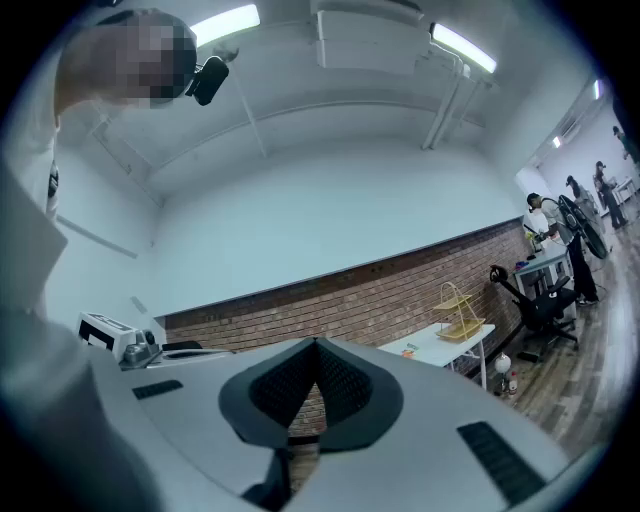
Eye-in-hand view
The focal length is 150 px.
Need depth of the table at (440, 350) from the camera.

approximately 632 mm

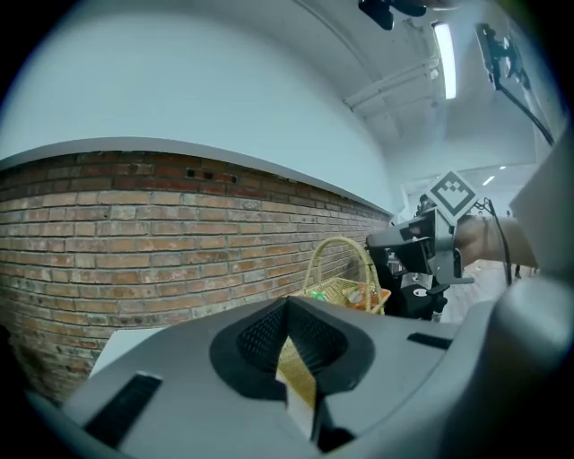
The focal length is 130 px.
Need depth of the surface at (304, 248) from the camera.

approximately 855 mm

